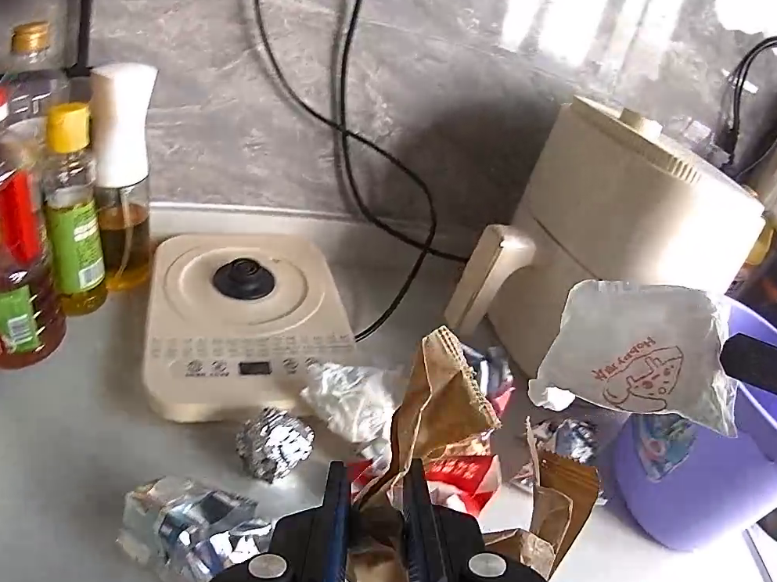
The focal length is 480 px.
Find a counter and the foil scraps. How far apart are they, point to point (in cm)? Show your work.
Counter: pixel (75, 447), depth ≈ 28.8 cm
Foil scraps: pixel (275, 440), depth ≈ 29.5 cm
Offset across the image ≈ 14.8 cm
Depth offset = 29.5 - 28.8 = 0.7 cm
Total distance = sqrt(offset across the image^2 + depth offset^2) = sqrt(14.8^2 + 0.7^2) = 14.8 cm
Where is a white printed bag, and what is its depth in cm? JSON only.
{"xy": [631, 353], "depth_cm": 19.8}
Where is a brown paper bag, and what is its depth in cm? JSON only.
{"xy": [435, 400], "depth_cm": 12.9}
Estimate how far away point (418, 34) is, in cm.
38.0
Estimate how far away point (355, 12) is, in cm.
34.5
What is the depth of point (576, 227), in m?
0.368
